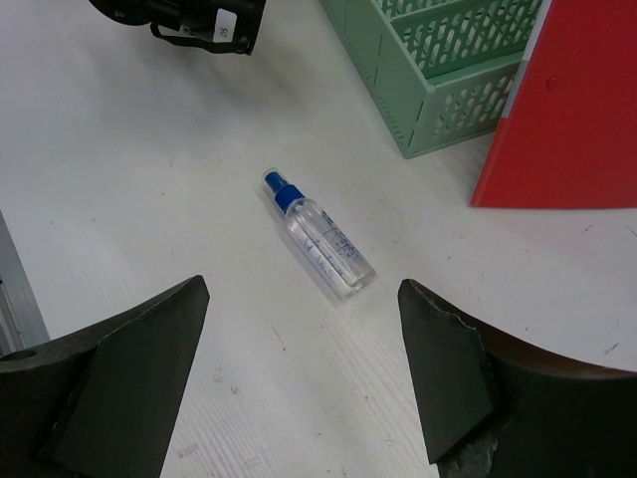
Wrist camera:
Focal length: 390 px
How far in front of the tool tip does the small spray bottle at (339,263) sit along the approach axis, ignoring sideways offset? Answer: ~108 mm
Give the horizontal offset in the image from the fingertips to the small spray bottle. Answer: right: 23 mm
